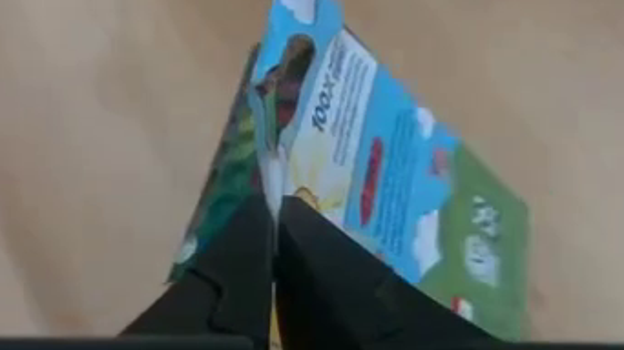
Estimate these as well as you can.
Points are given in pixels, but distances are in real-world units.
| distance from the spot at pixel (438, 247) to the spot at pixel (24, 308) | 14.1 centimeters. |
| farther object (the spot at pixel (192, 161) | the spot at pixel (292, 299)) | The spot at pixel (192, 161). |
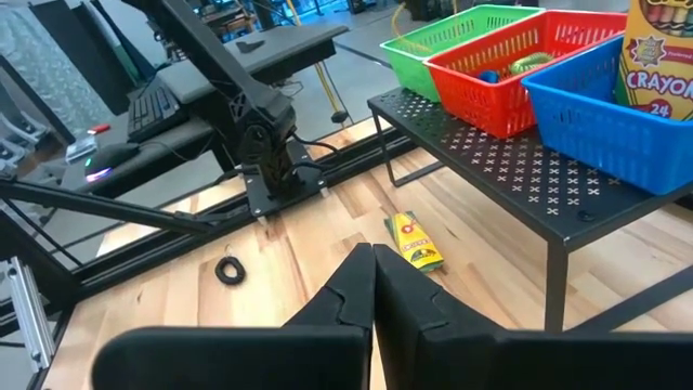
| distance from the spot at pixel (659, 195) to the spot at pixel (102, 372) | 27.2 centimeters. |
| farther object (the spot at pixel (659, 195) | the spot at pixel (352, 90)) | The spot at pixel (352, 90). |
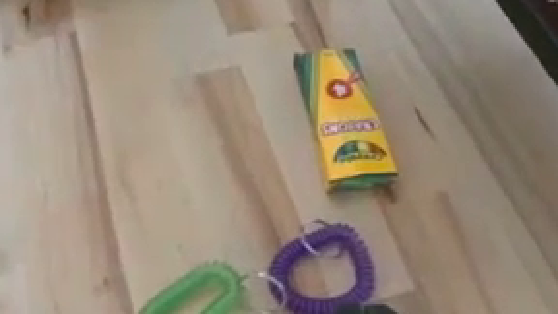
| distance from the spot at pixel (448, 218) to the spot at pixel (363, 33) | 14.8 centimeters. |
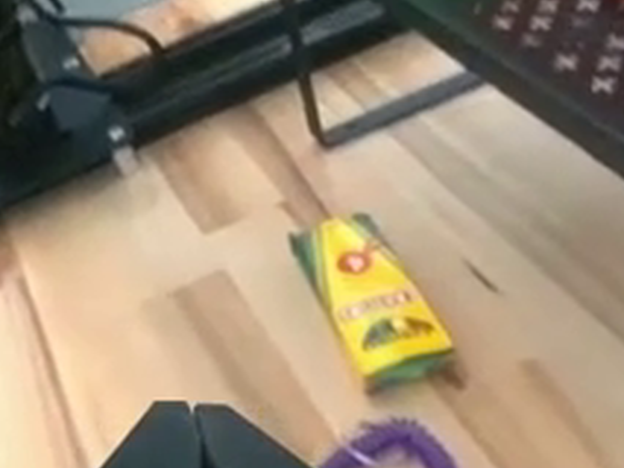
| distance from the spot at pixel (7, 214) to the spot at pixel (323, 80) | 20.2 centimeters. |
